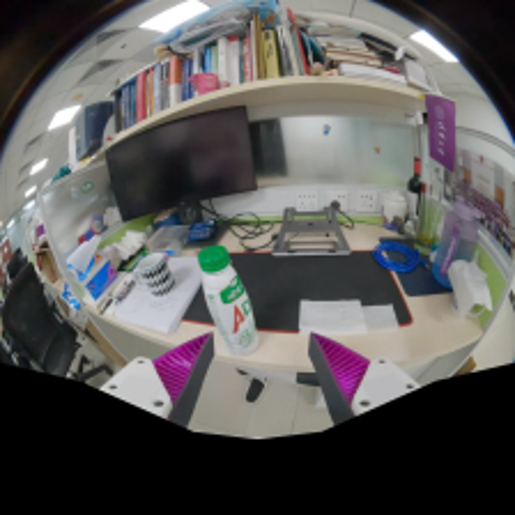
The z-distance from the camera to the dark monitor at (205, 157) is 60.7 centimeters.
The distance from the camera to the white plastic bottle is 24.6 centimeters.
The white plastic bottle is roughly 4.8 centimeters across.
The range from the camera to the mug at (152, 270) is 43.0 centimeters.
